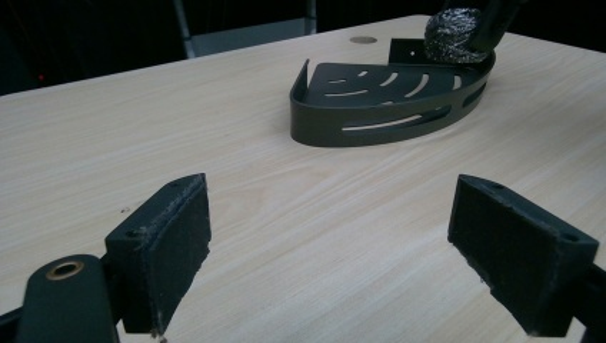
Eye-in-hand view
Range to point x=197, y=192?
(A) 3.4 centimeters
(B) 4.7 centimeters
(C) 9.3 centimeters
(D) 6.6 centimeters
(C) 9.3 centimeters
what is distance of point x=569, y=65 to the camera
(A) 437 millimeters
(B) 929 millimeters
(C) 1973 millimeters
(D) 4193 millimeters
(A) 437 millimeters
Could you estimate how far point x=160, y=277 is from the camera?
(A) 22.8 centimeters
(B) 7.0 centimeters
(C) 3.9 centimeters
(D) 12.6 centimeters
(B) 7.0 centimeters
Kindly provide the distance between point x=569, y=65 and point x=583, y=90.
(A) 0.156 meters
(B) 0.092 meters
(B) 0.092 meters
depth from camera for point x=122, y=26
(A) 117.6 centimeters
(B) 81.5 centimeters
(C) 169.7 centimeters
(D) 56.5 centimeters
(A) 117.6 centimeters
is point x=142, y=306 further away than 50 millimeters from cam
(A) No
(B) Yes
(B) Yes
